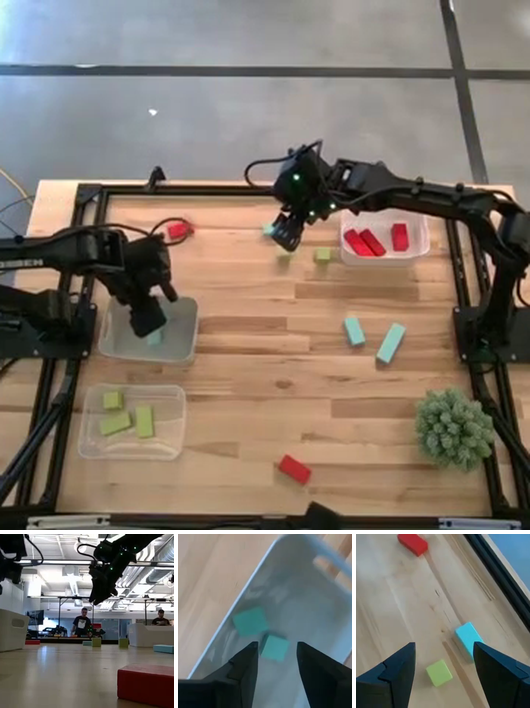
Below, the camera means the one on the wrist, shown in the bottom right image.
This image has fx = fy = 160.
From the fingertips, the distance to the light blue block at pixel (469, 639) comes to 6.2 inches.
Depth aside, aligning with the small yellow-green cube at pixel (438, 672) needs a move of 0.0 inches left and 3.7 inches down.
